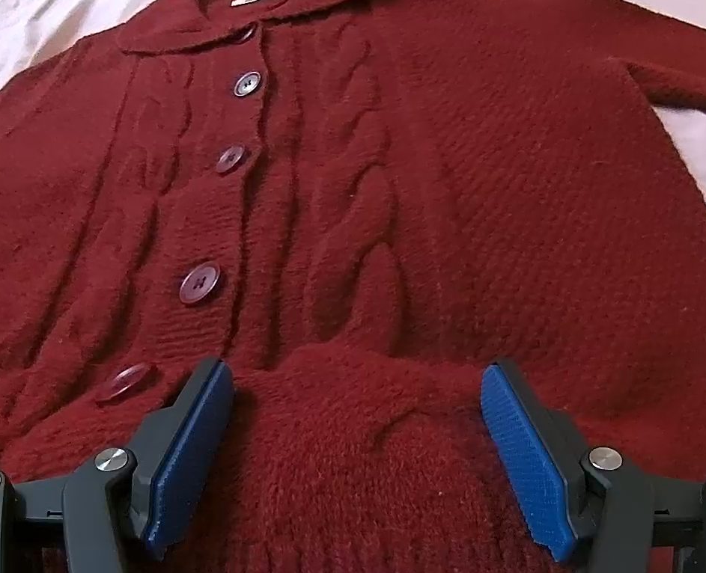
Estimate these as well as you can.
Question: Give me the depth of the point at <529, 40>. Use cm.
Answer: About 28.0 cm

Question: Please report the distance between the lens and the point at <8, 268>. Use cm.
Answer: About 21.4 cm

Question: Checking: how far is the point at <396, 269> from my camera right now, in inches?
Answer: About 7.1 in

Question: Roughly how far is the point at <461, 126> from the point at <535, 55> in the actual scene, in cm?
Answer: About 10.0 cm

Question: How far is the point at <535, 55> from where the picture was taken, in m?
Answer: About 0.270 m

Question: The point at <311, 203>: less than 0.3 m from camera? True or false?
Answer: True

